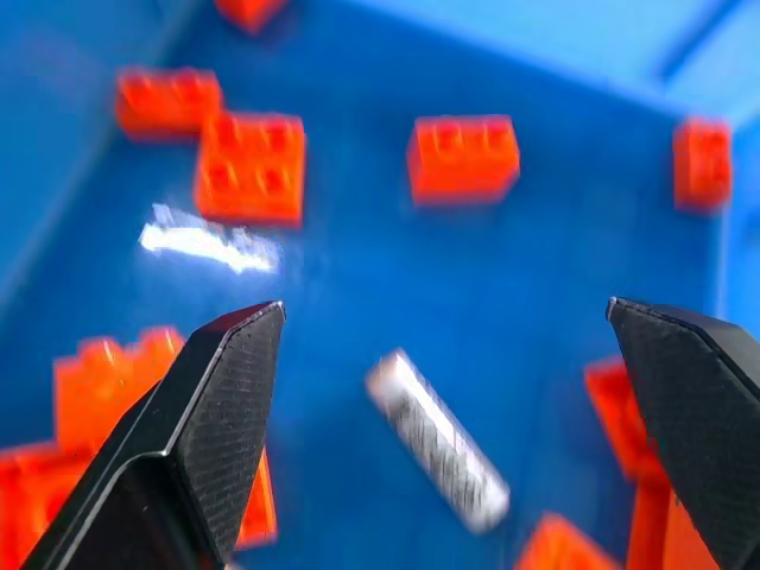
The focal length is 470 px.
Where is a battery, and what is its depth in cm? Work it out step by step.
Location: (438, 439)
Edges: (378, 362), (499, 522)
Span in pixels = √((499 − 378)² + (522 − 362)²) = 201 px
Actual span ≈ 5.9 cm
Distance = focal length × actual span ÷ span in pixels = 470 × 5.9 ÷ 201 = 13.8 cm
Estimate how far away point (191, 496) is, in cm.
6.2
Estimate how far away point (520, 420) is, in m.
0.148
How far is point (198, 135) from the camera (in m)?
0.162
